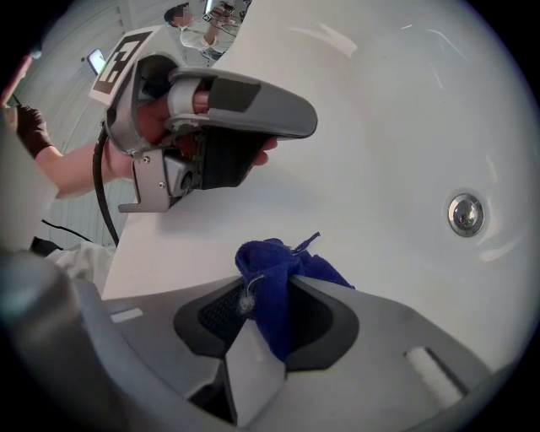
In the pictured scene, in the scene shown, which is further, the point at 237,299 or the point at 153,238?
the point at 153,238

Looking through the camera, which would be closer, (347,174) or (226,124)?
(226,124)

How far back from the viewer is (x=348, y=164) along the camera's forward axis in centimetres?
22.9

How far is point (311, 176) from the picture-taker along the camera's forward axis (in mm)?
213

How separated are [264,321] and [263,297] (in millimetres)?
18

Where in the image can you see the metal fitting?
[466,213]

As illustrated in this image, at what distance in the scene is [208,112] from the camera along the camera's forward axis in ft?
0.23

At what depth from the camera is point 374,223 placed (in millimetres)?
192

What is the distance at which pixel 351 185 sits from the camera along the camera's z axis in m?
0.22

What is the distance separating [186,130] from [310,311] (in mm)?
159

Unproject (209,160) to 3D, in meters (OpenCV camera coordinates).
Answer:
(-0.059, -0.051, 0.112)

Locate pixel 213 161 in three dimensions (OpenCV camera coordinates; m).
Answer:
(-0.056, -0.051, 0.113)

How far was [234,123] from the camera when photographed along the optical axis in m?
0.08

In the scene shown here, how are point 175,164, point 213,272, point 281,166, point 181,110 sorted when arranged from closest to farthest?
1. point 181,110
2. point 175,164
3. point 213,272
4. point 281,166

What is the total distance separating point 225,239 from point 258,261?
0.10 metres

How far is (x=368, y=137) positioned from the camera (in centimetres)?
26.2

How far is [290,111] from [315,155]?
0.534 feet

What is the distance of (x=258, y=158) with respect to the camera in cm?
12.6
